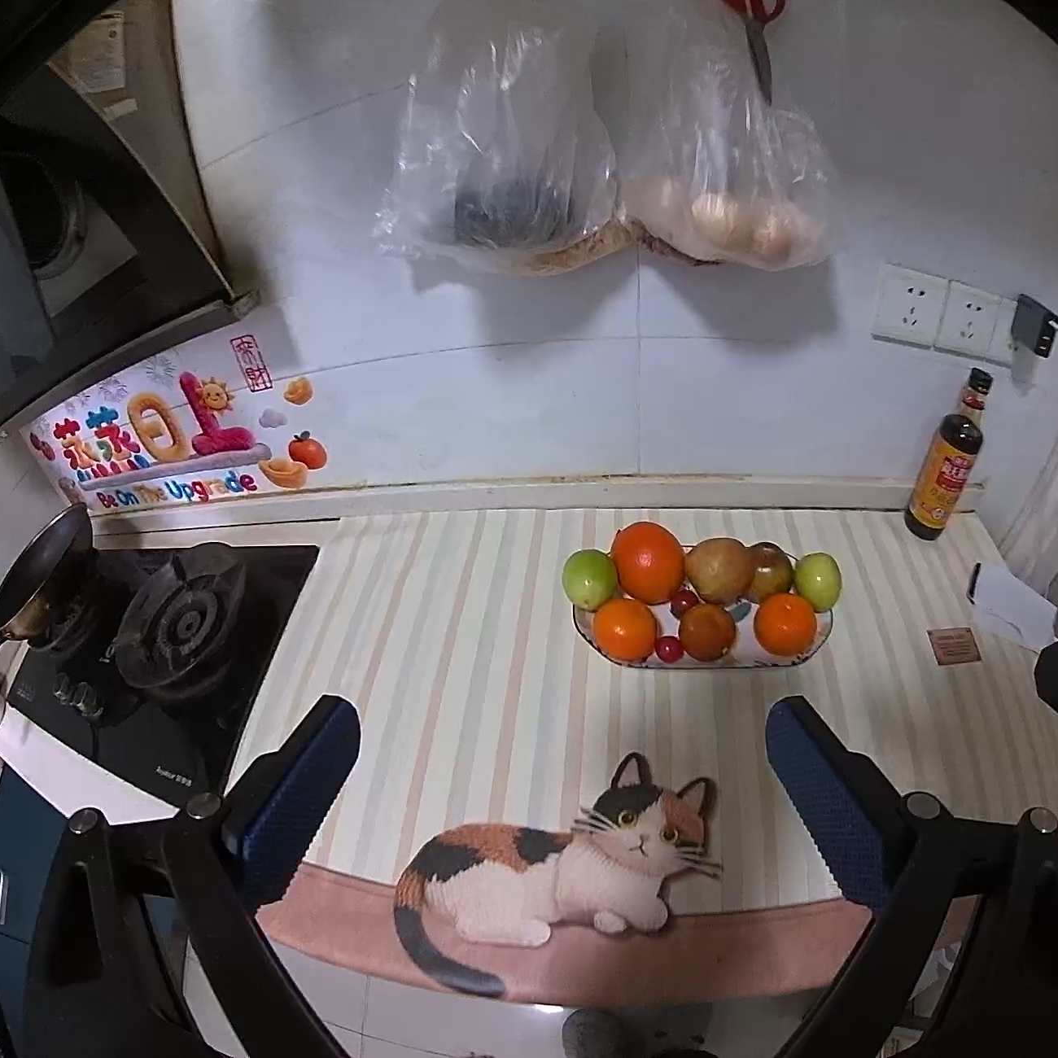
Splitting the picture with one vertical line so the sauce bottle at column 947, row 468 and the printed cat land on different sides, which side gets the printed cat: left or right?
left
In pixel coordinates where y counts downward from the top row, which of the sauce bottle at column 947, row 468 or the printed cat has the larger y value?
the printed cat
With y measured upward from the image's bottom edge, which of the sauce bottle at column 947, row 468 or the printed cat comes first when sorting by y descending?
the sauce bottle
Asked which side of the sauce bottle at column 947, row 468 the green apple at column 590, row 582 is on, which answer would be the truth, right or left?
left
